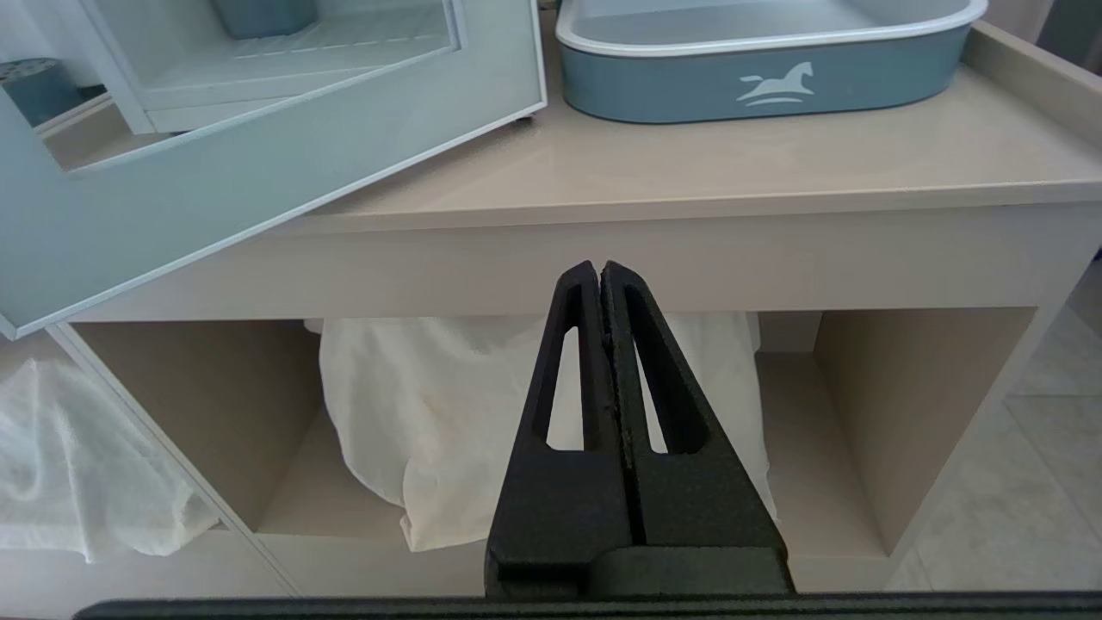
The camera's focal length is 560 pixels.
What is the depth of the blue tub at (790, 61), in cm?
44.2
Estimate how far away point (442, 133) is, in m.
0.411
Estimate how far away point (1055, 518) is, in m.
1.052
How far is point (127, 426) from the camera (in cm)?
75.7
